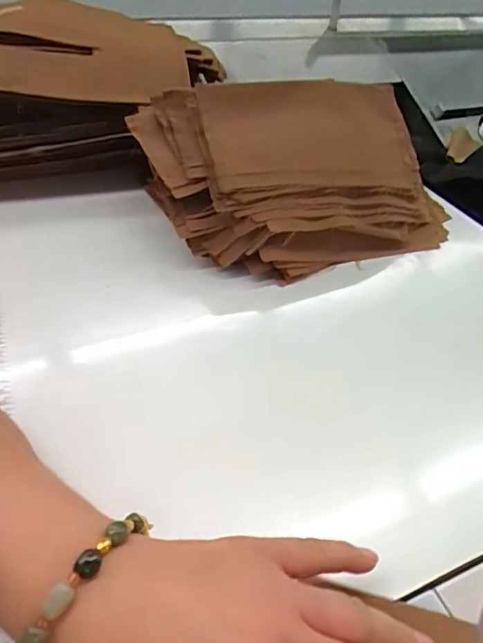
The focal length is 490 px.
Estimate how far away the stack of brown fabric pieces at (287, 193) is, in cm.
48.0
